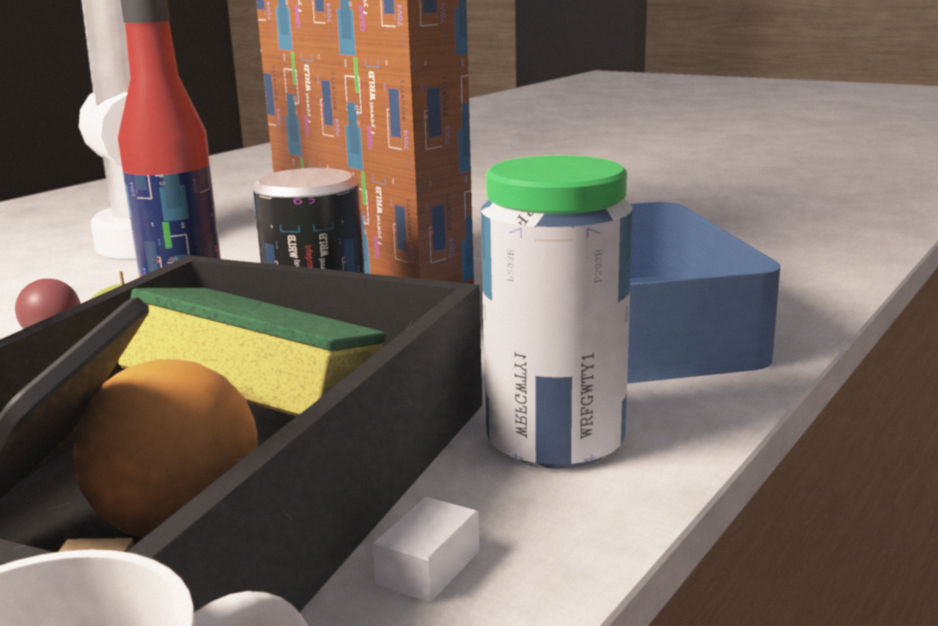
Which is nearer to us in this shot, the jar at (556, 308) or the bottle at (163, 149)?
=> jar
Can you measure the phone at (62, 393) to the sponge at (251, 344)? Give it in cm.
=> 12.4
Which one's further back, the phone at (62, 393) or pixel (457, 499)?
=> pixel (457, 499)
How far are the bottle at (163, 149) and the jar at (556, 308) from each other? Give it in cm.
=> 33.4
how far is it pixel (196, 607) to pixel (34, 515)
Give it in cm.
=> 18.0
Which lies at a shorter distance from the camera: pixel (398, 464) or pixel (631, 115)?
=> pixel (398, 464)
